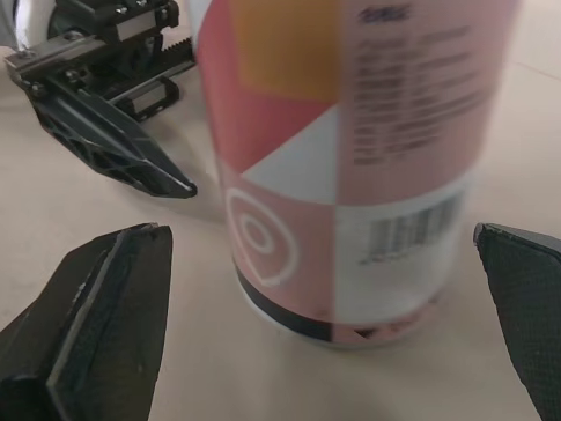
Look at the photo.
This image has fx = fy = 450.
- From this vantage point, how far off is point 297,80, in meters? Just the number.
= 0.070
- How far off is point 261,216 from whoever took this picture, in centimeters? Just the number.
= 9.7
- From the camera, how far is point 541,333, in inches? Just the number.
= 3.1
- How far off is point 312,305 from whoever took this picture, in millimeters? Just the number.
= 111
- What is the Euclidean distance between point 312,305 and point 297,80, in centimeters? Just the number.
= 6.0
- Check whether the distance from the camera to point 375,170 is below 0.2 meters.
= Yes.
